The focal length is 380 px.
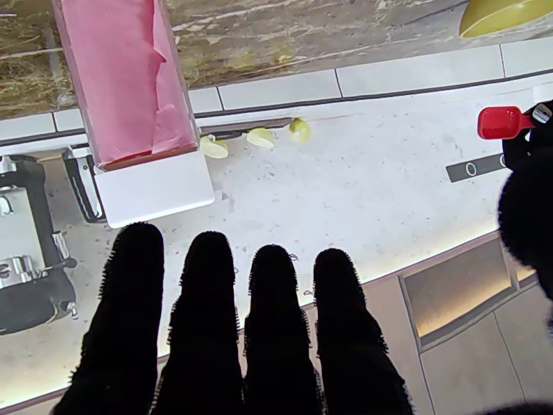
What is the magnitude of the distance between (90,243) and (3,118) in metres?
0.190

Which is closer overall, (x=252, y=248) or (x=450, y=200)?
(x=252, y=248)

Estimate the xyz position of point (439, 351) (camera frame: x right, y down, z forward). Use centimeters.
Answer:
(30.3, 26.7, 69.4)

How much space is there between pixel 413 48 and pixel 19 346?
2.184 ft

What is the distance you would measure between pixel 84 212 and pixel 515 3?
0.554 metres

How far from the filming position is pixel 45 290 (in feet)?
1.684

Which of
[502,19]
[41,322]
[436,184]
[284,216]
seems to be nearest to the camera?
[502,19]

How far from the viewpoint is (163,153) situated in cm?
21.0

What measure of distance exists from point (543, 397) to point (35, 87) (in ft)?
3.326

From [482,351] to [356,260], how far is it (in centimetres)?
32.7

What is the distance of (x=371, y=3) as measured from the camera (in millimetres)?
337

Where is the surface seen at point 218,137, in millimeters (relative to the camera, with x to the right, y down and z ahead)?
(-93, -113, 611)

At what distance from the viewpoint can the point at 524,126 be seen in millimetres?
343

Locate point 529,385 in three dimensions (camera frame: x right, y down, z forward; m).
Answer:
(0.517, 0.364, 0.755)

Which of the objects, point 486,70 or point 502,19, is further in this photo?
point 486,70

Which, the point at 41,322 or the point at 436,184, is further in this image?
the point at 436,184

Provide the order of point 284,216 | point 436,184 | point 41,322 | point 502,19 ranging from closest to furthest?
point 502,19 < point 41,322 < point 284,216 < point 436,184

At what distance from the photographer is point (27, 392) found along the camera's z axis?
50.2 cm

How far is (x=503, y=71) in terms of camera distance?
2.680 feet

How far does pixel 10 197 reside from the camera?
512 millimetres

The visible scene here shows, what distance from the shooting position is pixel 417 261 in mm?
705

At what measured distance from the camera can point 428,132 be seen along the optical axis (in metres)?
0.758

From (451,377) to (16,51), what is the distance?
79.1 centimetres
